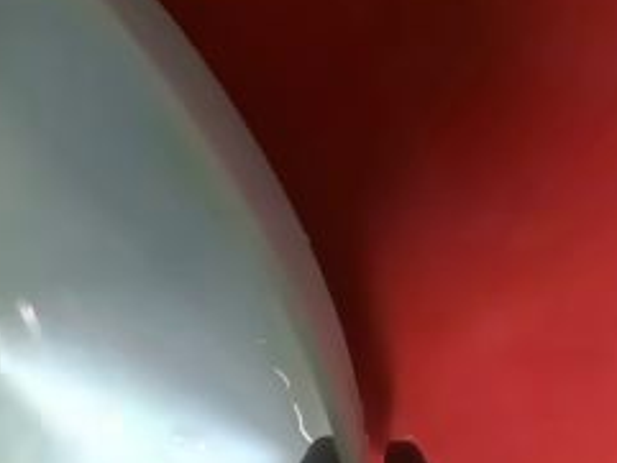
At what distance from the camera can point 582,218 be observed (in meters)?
0.08

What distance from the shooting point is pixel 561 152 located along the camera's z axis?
81 mm

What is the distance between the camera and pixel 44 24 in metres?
0.09

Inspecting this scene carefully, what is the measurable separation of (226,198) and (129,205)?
0.042 ft

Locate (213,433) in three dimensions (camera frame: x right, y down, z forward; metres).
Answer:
(-0.012, 0.026, 0.112)

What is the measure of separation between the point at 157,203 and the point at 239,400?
0.092ft

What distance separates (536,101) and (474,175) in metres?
0.01

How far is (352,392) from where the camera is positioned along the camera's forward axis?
0.10 meters

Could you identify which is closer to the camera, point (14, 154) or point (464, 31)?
point (464, 31)

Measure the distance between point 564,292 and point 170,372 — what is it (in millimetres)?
51

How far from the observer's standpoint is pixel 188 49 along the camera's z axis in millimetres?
89

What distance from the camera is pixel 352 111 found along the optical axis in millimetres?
86

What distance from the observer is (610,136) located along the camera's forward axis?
78 millimetres

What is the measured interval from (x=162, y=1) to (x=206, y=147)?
16 mm

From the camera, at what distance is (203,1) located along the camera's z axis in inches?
3.40

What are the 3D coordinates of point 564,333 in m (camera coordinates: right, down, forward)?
(0.028, 0.011, 0.090)

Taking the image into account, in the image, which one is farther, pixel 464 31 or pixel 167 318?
pixel 167 318

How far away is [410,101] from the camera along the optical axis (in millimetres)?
83

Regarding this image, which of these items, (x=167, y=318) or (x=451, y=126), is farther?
(x=167, y=318)

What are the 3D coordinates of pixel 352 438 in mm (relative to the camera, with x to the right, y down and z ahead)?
(5, 25, 102)

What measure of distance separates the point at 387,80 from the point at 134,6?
0.03 metres
